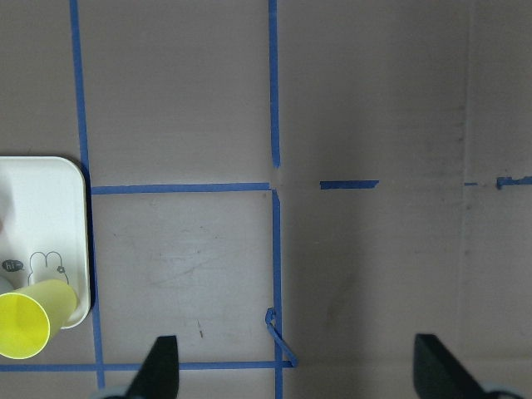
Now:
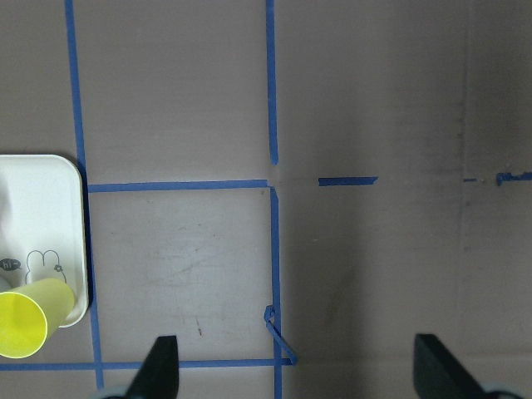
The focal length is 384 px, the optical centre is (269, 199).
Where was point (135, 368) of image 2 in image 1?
[136, 369]
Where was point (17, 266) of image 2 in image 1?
[19, 267]
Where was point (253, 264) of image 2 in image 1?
[254, 267]
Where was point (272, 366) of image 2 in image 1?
[273, 369]
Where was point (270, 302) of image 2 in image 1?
[271, 305]
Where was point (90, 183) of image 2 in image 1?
[93, 185]
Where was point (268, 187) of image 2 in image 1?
[270, 190]
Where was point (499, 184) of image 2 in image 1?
[499, 188]
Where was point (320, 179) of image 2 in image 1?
[321, 183]
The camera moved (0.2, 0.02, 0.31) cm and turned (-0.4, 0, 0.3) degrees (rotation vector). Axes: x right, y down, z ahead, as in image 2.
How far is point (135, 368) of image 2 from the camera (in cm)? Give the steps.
Same point in image 1: (136, 369)
Lens distortion: small
Corrected for the turn = (136, 369) rotated by (0.4, 0, -0.3) degrees = (137, 366)
Parallax in x = 137 − 135 = 2 px, too small to triangulate
Depth ≈ 51.4 cm
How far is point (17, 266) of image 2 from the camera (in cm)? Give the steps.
Same point in image 1: (19, 267)
Lens distortion: small
Corrected for the turn = (19, 267) rotated by (0.4, 0, -0.3) degrees = (20, 266)
Parallax in x = 20 − 17 = 3 px, too small to triangulate
Depth ≈ 49.5 cm
